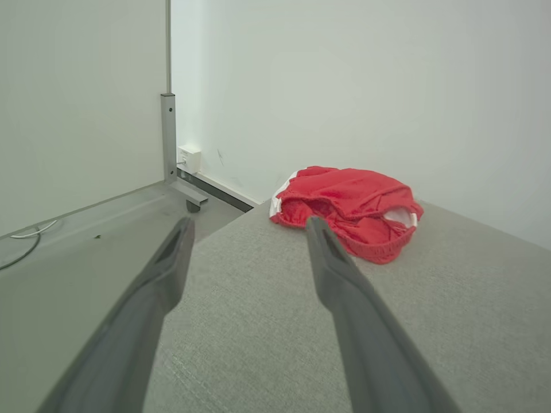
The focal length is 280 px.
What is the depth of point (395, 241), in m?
0.305
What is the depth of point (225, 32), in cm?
79.7
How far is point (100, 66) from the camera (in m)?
0.672
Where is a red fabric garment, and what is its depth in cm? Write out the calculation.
Position in the image: (346, 195)
Edge pixels: (288, 181), (413, 233)
Size in the image = sqrt((413 - 288)**2 + (233 - 181)**2) = 135 px
Real size ~ 18.0 cm
Distance = focal length * real size / size in the image = 280 * 18.0 / 135 = 37.3 cm
